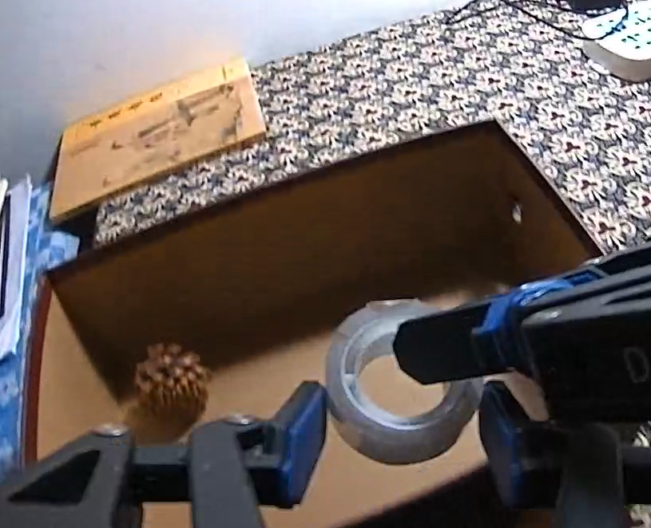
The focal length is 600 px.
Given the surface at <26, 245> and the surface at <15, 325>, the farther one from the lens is the surface at <26, 245>.
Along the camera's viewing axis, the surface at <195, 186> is 551 mm out.
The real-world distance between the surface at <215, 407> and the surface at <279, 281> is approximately 97 mm.
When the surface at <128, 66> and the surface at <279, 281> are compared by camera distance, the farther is the surface at <128, 66>.
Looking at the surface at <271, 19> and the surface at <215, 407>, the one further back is the surface at <271, 19>.
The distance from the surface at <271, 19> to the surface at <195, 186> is 243 mm.
